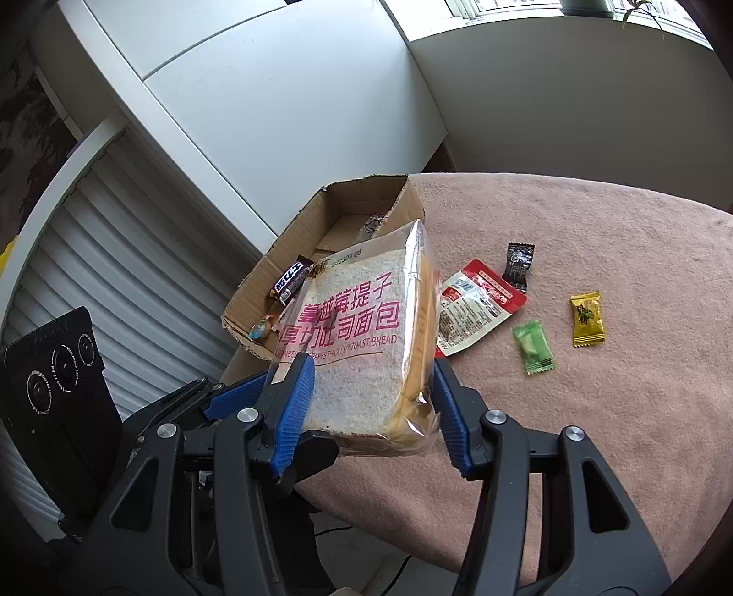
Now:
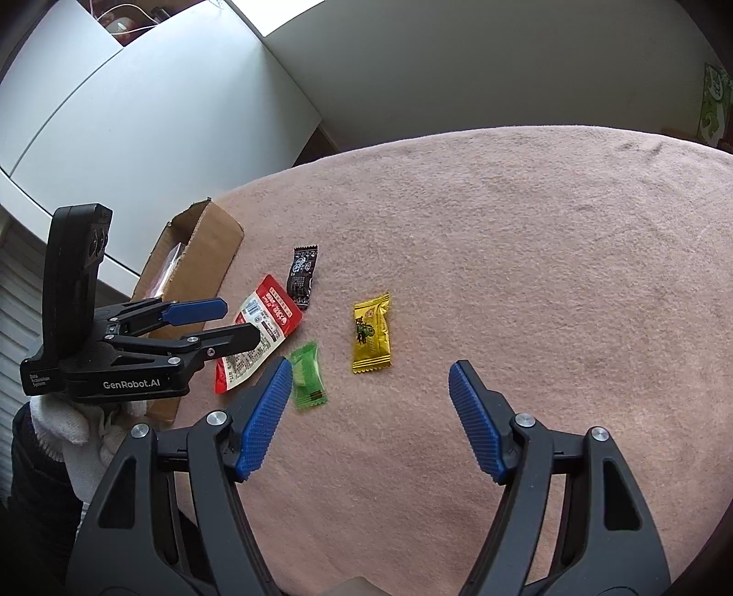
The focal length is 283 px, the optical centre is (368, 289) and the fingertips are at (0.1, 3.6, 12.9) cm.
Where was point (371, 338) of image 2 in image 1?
[591, 321]
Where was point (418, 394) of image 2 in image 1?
[620, 362]
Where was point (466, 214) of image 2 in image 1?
[635, 248]
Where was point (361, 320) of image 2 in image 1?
[583, 307]
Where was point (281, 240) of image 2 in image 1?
[483, 233]
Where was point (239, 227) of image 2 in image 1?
[423, 211]
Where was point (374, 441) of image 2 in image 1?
[594, 397]
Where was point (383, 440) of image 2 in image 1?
[600, 396]
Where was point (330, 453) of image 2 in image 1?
[559, 410]
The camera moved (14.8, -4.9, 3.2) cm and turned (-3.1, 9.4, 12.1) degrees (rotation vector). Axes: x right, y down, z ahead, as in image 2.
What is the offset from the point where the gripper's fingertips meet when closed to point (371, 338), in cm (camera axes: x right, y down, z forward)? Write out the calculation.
In image 1: (591, 321)
Lens distortion: too large to triangulate
Estimated depth ≈ 16.9 cm
Right of the camera = (x − centre x) × depth ÷ focal length = (371 − 368) × 16.9 ÷ 283 = 0.2 cm
Down from the camera = (y − centre y) × depth ÷ focal length = (338 − 289) × 16.9 ÷ 283 = 2.9 cm
From the fingertips = (right, down, depth) − fingertips = (0.2, 2.9, 16.9) − (0.1, 3.6, 12.9) = (0.1, -0.7, 4.0) cm
Between the fingers? no
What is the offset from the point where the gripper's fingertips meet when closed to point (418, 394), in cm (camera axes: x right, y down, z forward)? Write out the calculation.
In image 1: (620, 362)
Lens distortion: too large to triangulate
Estimated depth ≈ 14.7 cm
Right of the camera ≈ 2.8 cm
Down from the camera ≈ 5.8 cm
From the fingertips = (right, down, depth) − fingertips = (2.8, 5.8, 14.7) − (0.1, 3.6, 12.9) = (2.7, 2.2, 1.8) cm
Between the fingers? no
